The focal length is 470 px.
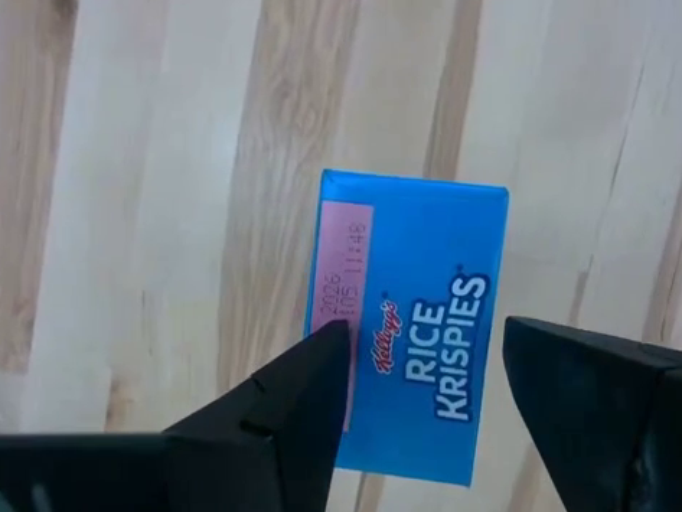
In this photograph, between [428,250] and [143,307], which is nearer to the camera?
[428,250]

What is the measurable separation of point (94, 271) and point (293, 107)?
0.126m

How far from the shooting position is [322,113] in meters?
0.220

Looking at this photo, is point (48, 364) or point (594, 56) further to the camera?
point (48, 364)

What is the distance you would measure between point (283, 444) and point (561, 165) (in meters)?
0.199

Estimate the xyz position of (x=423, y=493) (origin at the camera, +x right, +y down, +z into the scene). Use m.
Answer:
(0.042, 0.122, 0.235)

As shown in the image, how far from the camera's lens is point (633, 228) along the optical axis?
0.694ft

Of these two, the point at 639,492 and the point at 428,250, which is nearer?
the point at 639,492

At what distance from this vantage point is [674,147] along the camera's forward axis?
0.206m

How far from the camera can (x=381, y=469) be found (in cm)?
10.5

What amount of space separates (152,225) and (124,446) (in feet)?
0.699

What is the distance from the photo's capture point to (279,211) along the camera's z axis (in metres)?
0.227

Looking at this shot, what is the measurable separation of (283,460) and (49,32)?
248 mm

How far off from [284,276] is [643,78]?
193 mm

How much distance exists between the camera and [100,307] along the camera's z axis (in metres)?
0.240

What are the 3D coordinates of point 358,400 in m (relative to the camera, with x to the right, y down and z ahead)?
(0.004, 0.032, 0.105)

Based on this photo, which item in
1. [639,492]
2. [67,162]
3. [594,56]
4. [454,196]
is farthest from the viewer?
[67,162]

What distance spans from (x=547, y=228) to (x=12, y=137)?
260 mm

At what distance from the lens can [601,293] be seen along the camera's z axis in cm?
21.6

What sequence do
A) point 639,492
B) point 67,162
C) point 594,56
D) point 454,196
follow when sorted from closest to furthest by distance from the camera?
1. point 639,492
2. point 454,196
3. point 594,56
4. point 67,162

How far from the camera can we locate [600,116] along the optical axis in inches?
8.18

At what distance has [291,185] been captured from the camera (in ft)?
0.739

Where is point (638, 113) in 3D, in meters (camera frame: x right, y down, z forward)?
(0.139, -0.067, 0.206)
